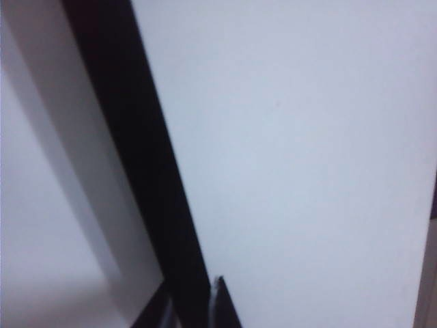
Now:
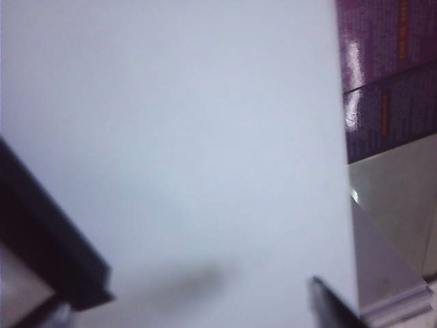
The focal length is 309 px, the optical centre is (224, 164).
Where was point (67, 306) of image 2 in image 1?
on the gripper
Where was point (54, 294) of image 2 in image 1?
on the gripper
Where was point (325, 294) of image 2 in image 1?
on the gripper
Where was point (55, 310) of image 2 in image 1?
on the gripper
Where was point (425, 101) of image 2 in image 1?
out of view
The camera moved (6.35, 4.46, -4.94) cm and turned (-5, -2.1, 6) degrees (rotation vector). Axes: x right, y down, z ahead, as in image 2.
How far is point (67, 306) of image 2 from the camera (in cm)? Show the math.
In image 1: it moves with the camera, so can't triangulate
Depth by eye ≈ 8.5 cm
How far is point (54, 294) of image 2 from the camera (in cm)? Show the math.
In image 1: it moves with the camera, so can't triangulate
Depth by eye ≈ 8.4 cm
